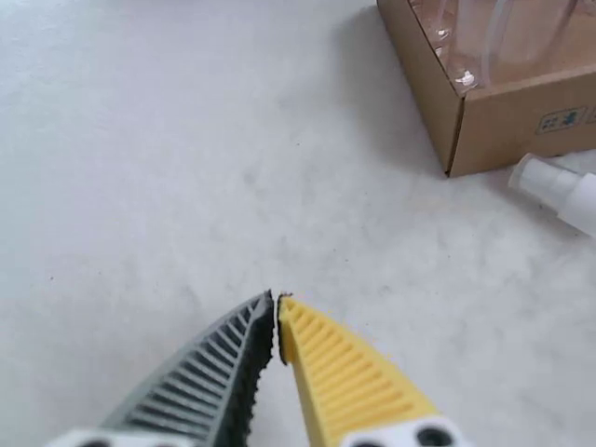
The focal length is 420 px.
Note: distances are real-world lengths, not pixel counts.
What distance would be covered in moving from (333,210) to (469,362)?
3.77 inches

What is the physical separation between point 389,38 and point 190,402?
26.6 centimetres

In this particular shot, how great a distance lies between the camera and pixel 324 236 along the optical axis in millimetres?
218

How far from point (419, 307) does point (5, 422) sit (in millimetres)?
203

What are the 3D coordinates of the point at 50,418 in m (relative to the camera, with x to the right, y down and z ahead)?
(-0.115, 0.089, 0.195)

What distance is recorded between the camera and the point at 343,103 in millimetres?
262

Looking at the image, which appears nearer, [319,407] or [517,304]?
[319,407]

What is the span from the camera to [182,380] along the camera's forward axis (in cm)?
9.4

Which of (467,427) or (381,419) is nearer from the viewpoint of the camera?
(381,419)

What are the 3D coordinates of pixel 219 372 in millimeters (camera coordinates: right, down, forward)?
(-19, 34, 98)

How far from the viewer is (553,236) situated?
0.192 m

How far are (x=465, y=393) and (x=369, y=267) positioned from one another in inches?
2.62

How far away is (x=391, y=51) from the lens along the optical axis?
0.276m

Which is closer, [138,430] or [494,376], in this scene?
[138,430]

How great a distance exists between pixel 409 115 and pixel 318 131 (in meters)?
0.053

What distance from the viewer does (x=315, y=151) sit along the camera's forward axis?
246 millimetres

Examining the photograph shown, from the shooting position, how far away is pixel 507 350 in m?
0.174

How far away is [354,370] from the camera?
0.321 ft

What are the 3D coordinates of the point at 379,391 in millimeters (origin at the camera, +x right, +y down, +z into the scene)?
(17, 35, 90)

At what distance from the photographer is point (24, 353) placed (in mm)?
214
